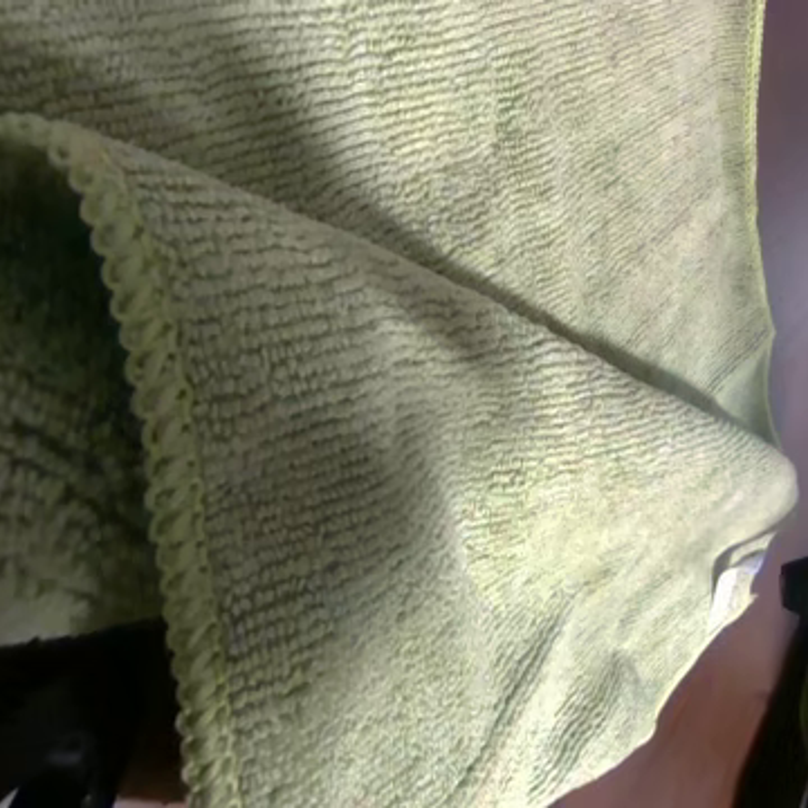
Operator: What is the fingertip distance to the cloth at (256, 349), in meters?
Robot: Close to 0.049m.
